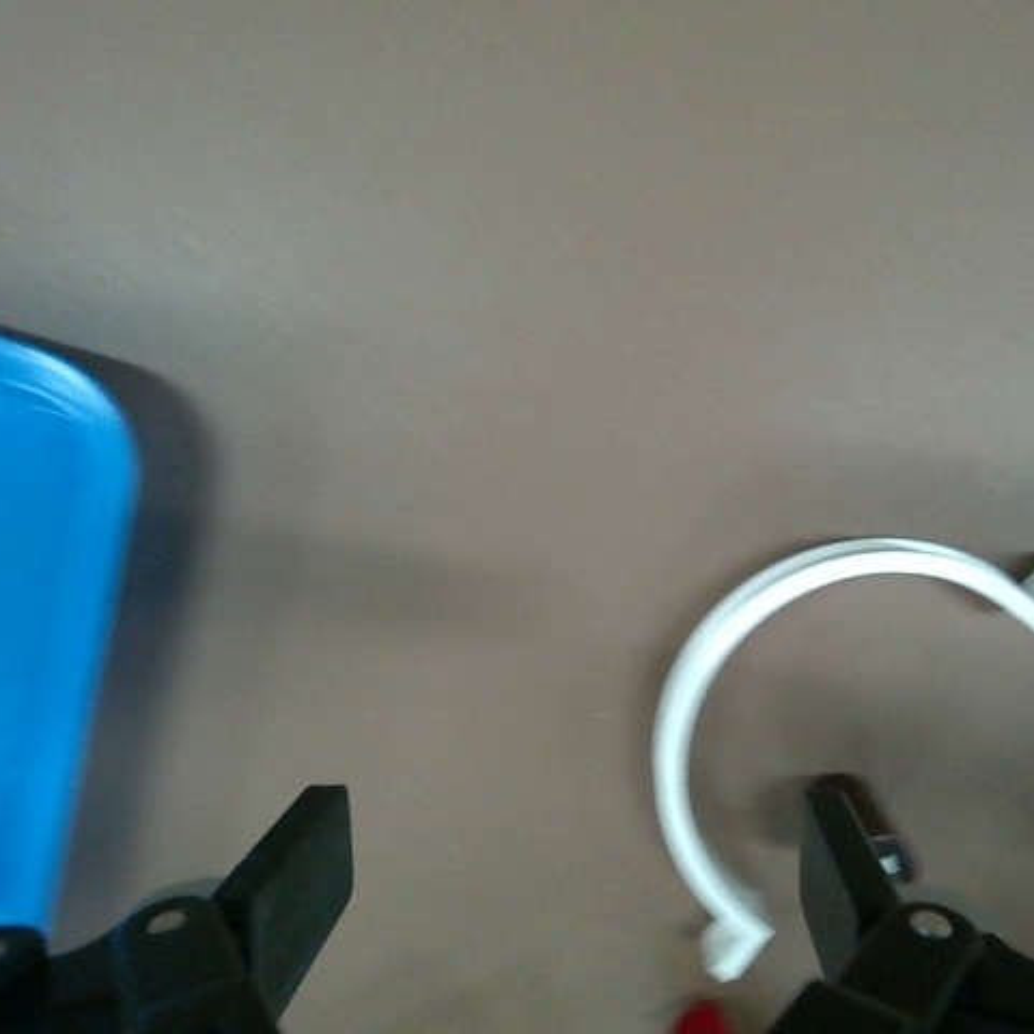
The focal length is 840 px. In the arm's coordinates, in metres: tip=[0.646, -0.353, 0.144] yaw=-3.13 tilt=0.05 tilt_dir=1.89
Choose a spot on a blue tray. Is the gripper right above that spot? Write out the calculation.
Blue tray: at (33, 464)
Where the gripper would land: (594, 640)
Offset right in the image ≈ -0.201 m
Offset up in the image ≈ 0.070 m
Image right, in the arm's axes = (cos(yaw), sin(yaw)) = (cos(-3.13), sin(-3.13)) = (-1.000, -0.012)
Image up, in the arm's axes = (-sin(yaw), cos(yaw)) = (0.012, -1.000)
Move = offset right * image right + offset up * image up = -0.201 * (-1.000, -0.012) + 0.070 * (0.012, -1.000) = (0.202, -0.068) m
New position = tip + move = (0.646, -0.353) + (0.202, -0.068) = (0.848, -0.421) m
Length of the move = sqrt(0.202^2 + (-0.068)^2) = 0.213 m
Lined up (within 0.02 m)? 0.213 >= 0.02, so no
